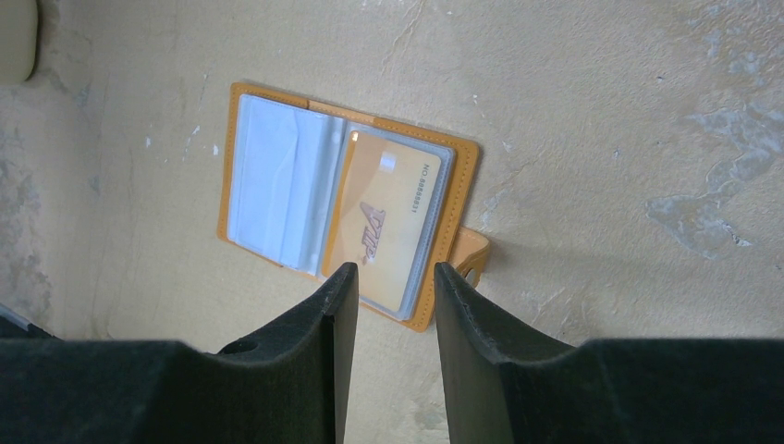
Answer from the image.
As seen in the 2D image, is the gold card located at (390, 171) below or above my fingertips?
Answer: above
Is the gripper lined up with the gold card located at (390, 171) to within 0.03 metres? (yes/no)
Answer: yes
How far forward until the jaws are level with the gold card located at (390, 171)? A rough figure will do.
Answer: 0.07 metres
